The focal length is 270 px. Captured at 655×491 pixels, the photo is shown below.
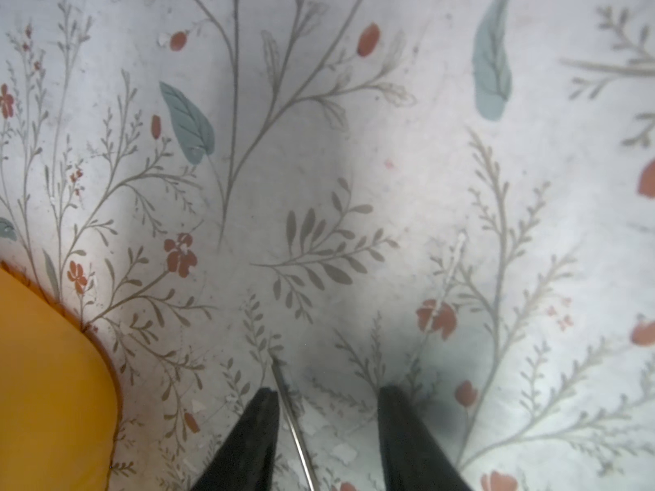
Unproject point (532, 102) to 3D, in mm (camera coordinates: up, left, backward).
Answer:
(34, -53, -71)

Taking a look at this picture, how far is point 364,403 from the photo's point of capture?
99mm

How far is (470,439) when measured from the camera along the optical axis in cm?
9.0

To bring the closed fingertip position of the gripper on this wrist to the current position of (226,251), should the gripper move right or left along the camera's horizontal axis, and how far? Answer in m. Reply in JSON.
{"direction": "left", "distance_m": 0.040}

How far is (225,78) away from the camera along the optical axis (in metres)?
0.097

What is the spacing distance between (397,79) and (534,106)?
0.118 ft

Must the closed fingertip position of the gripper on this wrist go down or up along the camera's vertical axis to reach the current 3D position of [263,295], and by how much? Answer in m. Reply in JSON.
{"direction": "up", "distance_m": 0.032}

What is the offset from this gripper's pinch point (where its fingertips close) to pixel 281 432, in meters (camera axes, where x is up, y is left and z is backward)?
(-0.023, 0.018, -0.019)

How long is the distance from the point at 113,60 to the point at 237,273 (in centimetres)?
9.7

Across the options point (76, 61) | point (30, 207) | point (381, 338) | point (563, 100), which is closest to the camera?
point (563, 100)

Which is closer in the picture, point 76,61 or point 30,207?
point 76,61

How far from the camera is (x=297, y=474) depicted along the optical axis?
11.5 cm

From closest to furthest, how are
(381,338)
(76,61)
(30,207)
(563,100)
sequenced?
(563,100)
(381,338)
(76,61)
(30,207)

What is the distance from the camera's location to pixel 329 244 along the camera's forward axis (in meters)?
0.095

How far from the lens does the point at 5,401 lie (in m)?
0.114

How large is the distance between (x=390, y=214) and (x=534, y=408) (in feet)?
0.227

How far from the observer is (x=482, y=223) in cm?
7.9

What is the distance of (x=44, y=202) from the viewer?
0.469 ft

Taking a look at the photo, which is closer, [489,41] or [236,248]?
[489,41]

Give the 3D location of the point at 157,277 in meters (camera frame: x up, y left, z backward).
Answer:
(-0.014, 0.078, -0.125)

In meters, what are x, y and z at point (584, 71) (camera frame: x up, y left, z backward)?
(0.039, -0.062, -0.067)

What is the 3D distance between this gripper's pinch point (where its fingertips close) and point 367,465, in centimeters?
3.2

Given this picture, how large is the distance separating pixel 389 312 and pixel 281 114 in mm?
72

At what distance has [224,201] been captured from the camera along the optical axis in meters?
0.106

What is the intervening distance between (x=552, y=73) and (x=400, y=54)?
0.038m

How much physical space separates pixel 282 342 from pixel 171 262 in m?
0.060
